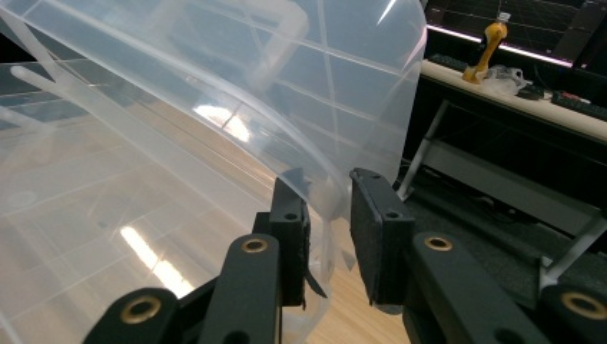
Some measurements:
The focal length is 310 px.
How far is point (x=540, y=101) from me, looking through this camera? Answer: roughly 42.0 inches
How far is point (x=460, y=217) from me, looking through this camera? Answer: roughly 65.9 inches
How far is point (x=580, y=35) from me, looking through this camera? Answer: roughly 43.0 inches
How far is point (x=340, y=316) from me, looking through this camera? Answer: roughly 12.6 inches
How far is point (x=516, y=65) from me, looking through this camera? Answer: roughly 47.8 inches
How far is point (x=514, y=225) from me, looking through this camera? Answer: roughly 67.4 inches
